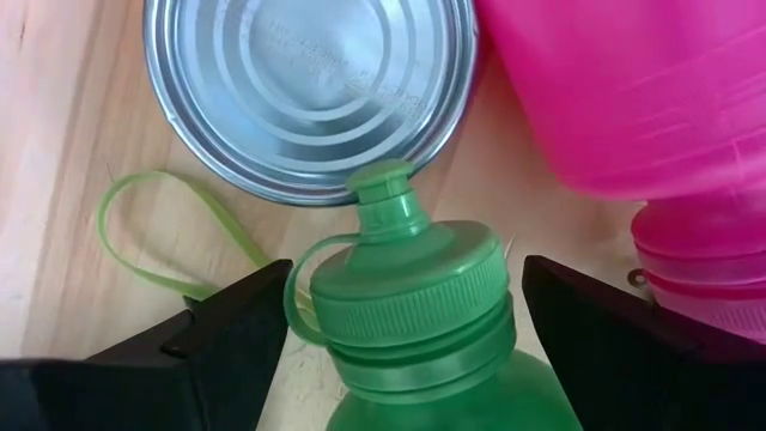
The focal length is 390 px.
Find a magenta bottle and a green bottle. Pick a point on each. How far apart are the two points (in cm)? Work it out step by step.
Magenta bottle: pixel (624, 97), depth ≈ 8.5 cm
Green bottle: pixel (413, 293), depth ≈ 8.6 cm
Gap in the image plane ≈ 6.3 cm
Depth gap = 8.6 - 8.5 = 0.1 cm
Distance = sqrt(gap in the image plane^2 + depth gap^2) = sqrt(6.3^2 + 0.1^2) = 6.3 cm
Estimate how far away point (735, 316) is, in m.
0.101
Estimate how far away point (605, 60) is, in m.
0.084
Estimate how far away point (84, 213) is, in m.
0.129
